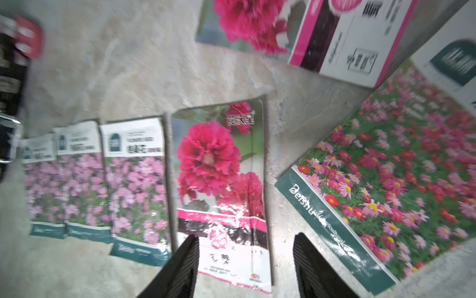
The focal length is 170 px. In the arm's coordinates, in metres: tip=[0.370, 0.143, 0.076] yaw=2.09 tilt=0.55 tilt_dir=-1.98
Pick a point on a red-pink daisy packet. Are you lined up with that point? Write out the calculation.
Red-pink daisy packet: pixel (386, 180)
Spot straight below the gripper: (266, 202)
Gap right in the picture ~ 0.092 m
Gap up in the picture ~ 0.027 m
Picture right, in the arm's axes = (cos(yaw), sin(yaw)) = (cos(2.09), sin(2.09)) = (-0.496, 0.868)
Picture up, in the arm's axes = (-sin(yaw), cos(yaw)) = (-0.868, -0.496)
Move = gap right * picture right + gap up * picture up = 0.092 * (-0.496, 0.868) + 0.027 * (-0.868, -0.496) = (-0.069, 0.066) m
Target = tip + move = (0.370, 0.143) + (-0.069, 0.066) = (0.301, 0.209) m
Distance to move = sqrt((-0.069)**2 + 0.066**2) = 0.095 m
Lined up (within 0.02 m)? 0.095 >= 0.02, so no
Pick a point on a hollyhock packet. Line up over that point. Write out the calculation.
Hollyhock packet: pixel (221, 180)
Spot straight below the gripper: (266, 202)
Gap right in the picture ~ -0.047 m
Gap up in the picture ~ 0.016 m
Picture right, in the arm's axes = (cos(yaw), sin(yaw)) = (cos(2.09), sin(2.09)) = (-0.496, 0.868)
Picture up, in the arm's axes = (-sin(yaw), cos(yaw)) = (-0.868, -0.496)
Move = gap right * picture right + gap up * picture up = -0.047 * (-0.496, 0.868) + 0.016 * (-0.868, -0.496) = (0.009, -0.049) m
Target = tip + move = (0.370, 0.143) + (0.009, -0.049) = (0.379, 0.094) m
Distance to move = sqrt(0.009**2 + (-0.049)**2) = 0.050 m
Lined up already (within 0.02 m)? 0.050 >= 0.02, so no
